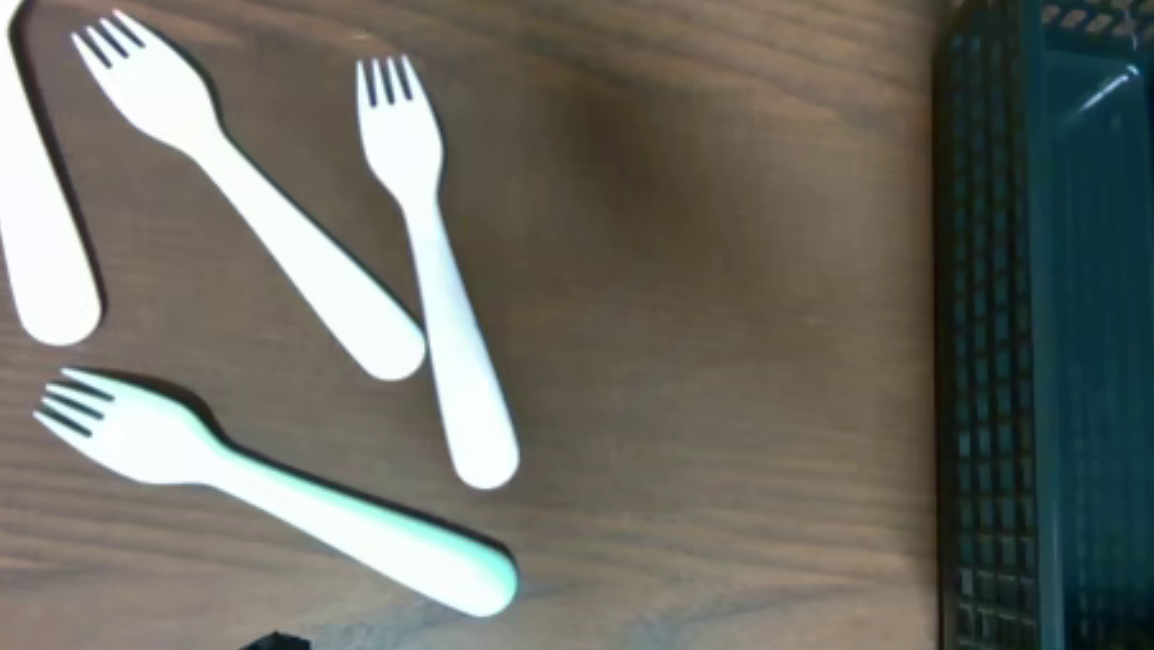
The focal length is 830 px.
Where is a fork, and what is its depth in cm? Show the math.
Position in the image: (157, 90)
Endpoints: (95, 25), (418, 364)
Span in the image = √((418 − 95)² + (364 − 25)²) = 468 px
Actual span ≈ 15.7 cm
Depth = focal length × actual span ÷ span in the image = 830 × 15.7 ÷ 468 = 27.8 cm
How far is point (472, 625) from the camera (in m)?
0.274
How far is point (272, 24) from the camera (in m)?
0.290
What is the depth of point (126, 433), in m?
0.255
